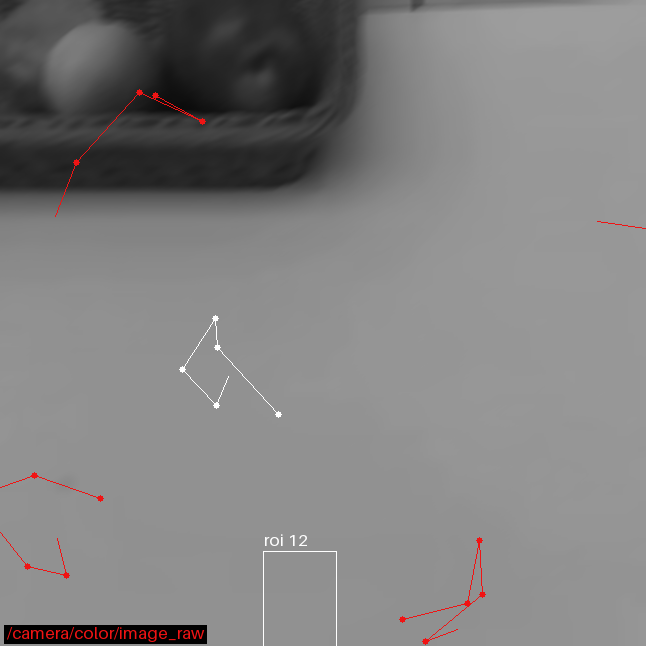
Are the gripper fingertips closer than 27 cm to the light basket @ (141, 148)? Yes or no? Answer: No
